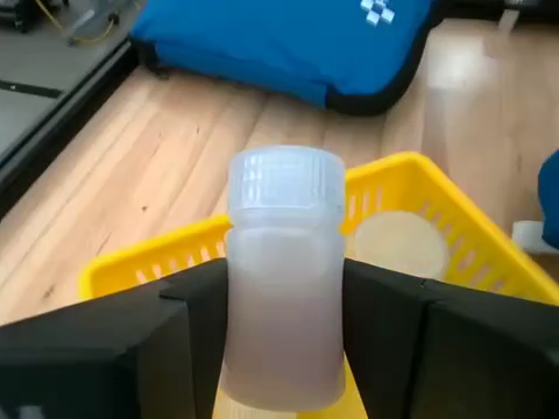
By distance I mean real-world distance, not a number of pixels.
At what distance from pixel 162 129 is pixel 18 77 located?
2.11 meters

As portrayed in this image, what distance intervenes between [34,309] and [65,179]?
0.314 ft

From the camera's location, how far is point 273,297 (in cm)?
9.3

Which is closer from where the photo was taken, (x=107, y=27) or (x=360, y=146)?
(x=360, y=146)

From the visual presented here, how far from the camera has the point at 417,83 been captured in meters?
0.30

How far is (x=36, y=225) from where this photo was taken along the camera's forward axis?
0.730ft

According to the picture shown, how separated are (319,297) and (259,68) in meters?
0.21

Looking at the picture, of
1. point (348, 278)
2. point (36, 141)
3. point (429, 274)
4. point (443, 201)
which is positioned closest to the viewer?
point (348, 278)

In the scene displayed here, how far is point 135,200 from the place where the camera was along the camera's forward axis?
23.3cm

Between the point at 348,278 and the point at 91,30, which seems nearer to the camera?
the point at 348,278

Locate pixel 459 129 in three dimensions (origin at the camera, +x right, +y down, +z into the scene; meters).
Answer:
(0.122, -0.054, 0.267)

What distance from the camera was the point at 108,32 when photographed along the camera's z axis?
2.09 m

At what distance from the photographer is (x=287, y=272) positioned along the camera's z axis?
93mm

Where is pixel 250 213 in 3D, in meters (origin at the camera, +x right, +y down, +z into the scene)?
(-0.007, 0.001, 0.095)

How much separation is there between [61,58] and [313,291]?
233.4cm

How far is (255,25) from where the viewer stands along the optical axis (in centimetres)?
26.6

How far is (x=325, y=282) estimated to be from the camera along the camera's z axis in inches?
3.73

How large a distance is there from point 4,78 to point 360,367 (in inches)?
93.91

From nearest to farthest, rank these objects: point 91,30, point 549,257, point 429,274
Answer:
point 429,274
point 549,257
point 91,30

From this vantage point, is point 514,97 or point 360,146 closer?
point 360,146

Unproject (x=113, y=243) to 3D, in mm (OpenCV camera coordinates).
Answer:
(-98, 20, 214)

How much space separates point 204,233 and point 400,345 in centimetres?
9.6

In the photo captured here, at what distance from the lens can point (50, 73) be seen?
6.042 ft
